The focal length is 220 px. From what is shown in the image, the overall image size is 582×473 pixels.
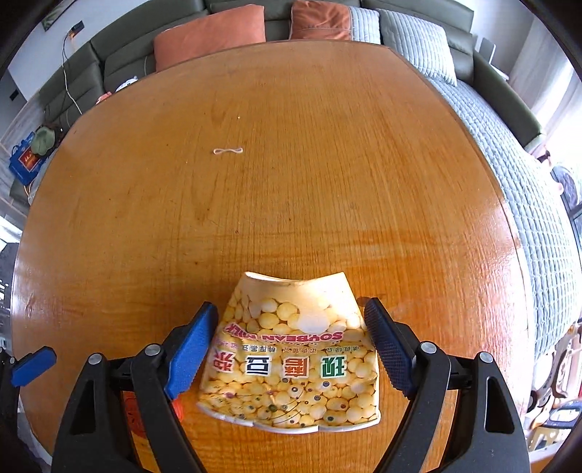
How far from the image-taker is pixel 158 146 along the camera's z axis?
19.0 centimetres

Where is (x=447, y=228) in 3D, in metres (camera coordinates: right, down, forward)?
(0.121, -0.012, 0.141)

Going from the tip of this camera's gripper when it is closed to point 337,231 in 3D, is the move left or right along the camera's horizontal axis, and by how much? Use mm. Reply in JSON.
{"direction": "right", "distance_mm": 29}

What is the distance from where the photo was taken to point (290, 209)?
0.500 ft

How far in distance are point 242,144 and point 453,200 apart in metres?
0.189

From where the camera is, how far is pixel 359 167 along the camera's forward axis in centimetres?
16.4

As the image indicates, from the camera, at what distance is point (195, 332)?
86 millimetres

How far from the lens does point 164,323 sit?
4.97 inches

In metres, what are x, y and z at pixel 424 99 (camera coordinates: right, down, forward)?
(0.173, -0.187, 0.205)

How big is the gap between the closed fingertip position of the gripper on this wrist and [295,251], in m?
0.034

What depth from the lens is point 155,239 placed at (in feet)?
0.491

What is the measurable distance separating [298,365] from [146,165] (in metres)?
0.220

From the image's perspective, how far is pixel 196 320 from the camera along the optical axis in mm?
93

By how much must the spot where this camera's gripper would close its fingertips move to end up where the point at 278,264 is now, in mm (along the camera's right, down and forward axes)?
(-9, -24, 9)

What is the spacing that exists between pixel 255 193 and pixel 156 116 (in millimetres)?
203

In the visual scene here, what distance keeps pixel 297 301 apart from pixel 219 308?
0.183 feet

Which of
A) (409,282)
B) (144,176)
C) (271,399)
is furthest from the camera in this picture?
(144,176)

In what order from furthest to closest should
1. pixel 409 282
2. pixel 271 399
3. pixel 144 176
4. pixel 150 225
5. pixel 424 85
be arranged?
pixel 424 85 > pixel 144 176 > pixel 150 225 > pixel 409 282 > pixel 271 399

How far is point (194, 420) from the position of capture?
101 mm

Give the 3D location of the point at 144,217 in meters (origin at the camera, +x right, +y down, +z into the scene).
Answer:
(-0.123, -0.022, 0.158)

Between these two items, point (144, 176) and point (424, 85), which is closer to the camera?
point (144, 176)

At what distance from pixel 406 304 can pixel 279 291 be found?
0.082 meters

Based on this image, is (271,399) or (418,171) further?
(418,171)

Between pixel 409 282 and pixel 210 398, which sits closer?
pixel 210 398

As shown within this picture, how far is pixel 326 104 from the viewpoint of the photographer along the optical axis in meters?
0.197

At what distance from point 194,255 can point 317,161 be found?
0.383ft

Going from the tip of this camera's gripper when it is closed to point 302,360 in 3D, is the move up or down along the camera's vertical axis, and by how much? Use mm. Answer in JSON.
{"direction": "down", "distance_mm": 18}
